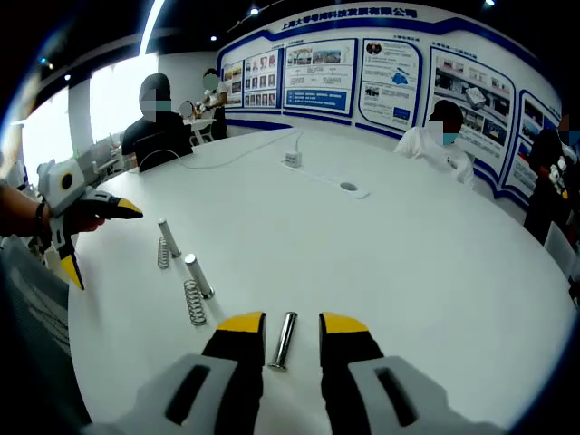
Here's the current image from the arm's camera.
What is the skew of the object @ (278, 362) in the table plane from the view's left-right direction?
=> 75 degrees
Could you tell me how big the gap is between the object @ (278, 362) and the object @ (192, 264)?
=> 0.080 meters
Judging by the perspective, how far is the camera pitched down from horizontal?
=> 35 degrees
